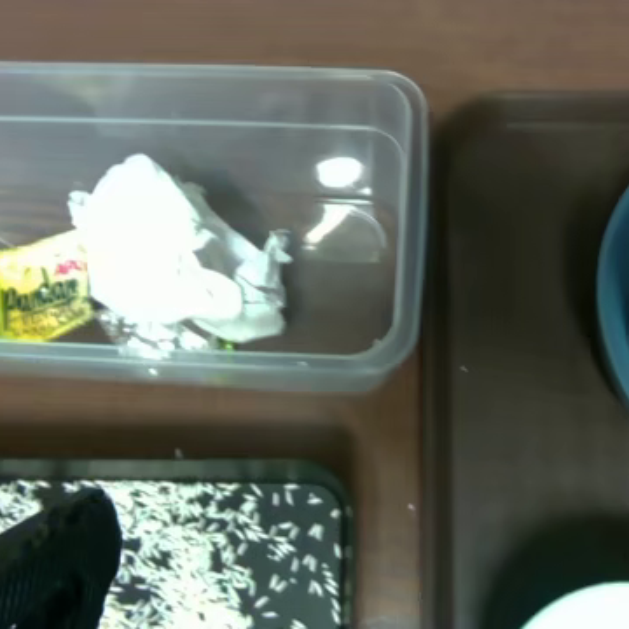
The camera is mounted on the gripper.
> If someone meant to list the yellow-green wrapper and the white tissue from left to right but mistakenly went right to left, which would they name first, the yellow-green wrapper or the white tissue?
the white tissue
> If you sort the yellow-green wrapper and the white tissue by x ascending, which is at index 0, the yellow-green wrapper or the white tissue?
the yellow-green wrapper
